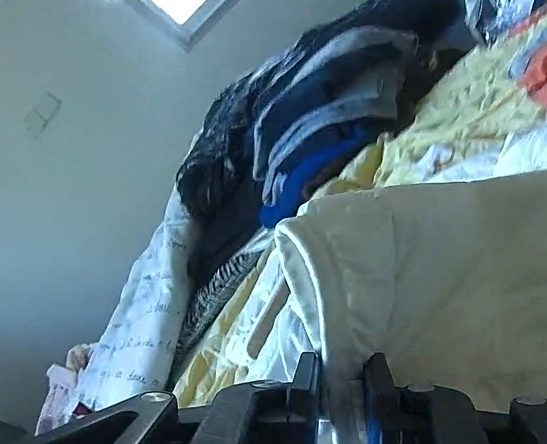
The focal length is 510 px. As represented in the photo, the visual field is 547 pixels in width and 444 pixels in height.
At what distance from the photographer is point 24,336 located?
77.68 inches

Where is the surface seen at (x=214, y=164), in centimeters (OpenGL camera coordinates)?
(-10.9, 10.7, -93.6)

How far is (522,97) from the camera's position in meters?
0.407

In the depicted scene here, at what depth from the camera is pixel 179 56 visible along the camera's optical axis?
1975 mm

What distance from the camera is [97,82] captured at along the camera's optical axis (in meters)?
1.921

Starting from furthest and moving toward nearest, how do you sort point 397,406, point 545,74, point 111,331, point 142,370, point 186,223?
point 111,331 > point 186,223 > point 142,370 > point 545,74 > point 397,406

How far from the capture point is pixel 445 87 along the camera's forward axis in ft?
1.845

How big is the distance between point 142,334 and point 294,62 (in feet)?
1.810

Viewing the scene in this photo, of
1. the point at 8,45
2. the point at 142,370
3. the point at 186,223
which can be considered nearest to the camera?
the point at 142,370

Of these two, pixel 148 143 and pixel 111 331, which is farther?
pixel 148 143

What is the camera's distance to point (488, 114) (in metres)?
0.435

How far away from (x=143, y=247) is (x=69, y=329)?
48.5cm

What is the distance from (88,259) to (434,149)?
5.907ft

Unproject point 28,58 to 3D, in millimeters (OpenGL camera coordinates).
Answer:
(-1018, 671, -1840)

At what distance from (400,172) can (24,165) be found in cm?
182.4

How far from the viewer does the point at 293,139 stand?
2.116ft

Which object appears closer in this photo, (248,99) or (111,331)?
(248,99)

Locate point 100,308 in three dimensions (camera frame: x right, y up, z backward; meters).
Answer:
(-0.732, -0.353, -2.025)

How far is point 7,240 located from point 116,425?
2136 mm

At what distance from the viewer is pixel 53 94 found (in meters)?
1.888

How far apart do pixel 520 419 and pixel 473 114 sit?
434 mm

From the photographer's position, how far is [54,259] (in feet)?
6.462

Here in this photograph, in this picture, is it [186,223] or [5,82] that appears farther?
[5,82]
